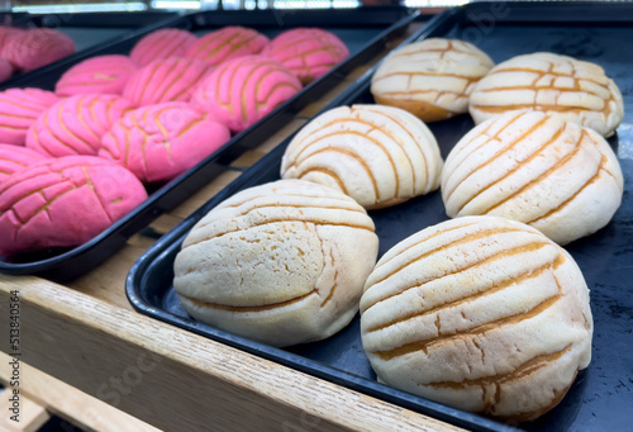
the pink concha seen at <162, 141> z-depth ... 604mm
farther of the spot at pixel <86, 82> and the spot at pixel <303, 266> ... The spot at pixel <86, 82>
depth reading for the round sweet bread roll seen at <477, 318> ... 401mm
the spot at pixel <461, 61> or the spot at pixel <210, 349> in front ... The spot at pixel <210, 349>
